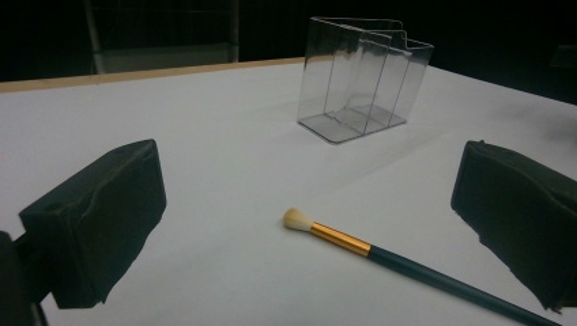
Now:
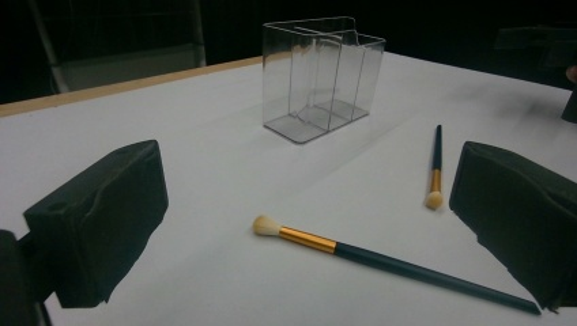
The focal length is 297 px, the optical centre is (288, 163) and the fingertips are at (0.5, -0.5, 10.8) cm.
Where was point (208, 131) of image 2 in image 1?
[242, 122]
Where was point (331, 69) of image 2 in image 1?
[374, 72]
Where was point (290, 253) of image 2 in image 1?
[320, 251]
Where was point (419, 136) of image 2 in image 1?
[457, 149]
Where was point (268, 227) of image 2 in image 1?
[299, 221]
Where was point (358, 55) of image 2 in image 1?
[404, 58]
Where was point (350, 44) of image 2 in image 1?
[398, 46]
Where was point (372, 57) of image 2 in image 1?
[418, 61]
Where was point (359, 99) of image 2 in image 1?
[398, 107]
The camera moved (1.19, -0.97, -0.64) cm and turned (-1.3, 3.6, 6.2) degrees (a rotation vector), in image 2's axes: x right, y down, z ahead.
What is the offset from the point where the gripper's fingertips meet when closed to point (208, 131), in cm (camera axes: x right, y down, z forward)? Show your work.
Match in image 1: (242, 122)
Lens distortion: small
Without the rotation = (242, 122) rotated by (1.3, -3.6, -6.2) degrees = (218, 121)
Shift in x = 218 − 208 = 10 px
Pixels from centre = 218 − 288 = -70 px
Depth = (focal length × move right − pixels from centre × move ahead) / shift = (297 × 1.19 − (-70) × (-0.64)) / 10 = (353.43 − 44.8) / 10 = 308.63 / 10 = 30.9 cm
Right of the camera = (x − centre x) × depth / focal length = (208 − 288) × 30.9 / 297 = -8.3 cm
Down from the camera = (y − centre y) × depth / focal length = (131 − 163) × 30.9 / 297 = -3.3 cm
Offset = (right, down, depth) − fingertips = (-8.3, -3.3, 30.9) − (0.5, -0.5, 10.8) = (-8.8, -2.8, 20.1) cm
If I closed now, would that point be between the fingertips? no
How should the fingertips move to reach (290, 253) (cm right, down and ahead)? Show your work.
Match in image 1: (320, 251)
Lens distortion: small
Without the rotation = (320, 251) rotated by (1.3, -3.6, -6.2) degrees = (310, 240)
Shift in x = 310 − 290 = 20 px
Pixels from centre = 310 − 288 = 22 px
Depth = (focal length × move right − pixels from centre × move ahead) / shift = (297 × 1.19 − 22 × (-0.64)) / 20 = (353.43 − (-14.08)) / 20 = 367.51 / 20 = 18.4 cm
Right of the camera = (x − centre x) × depth / focal length = (290 − 288) × 18.4 / 297 = 0.1 cm
Down from the camera = (y − centre y) × depth / focal length = (253 − 163) × 18.4 / 297 = 5.6 cm
Offset = (right, down, depth) − fingertips = (0.1, 5.6, 18.4) − (0.5, -0.5, 10.8) = (-0.4, 6.1, 7.6) cm
If I closed now, would that point be between the fingertips? no
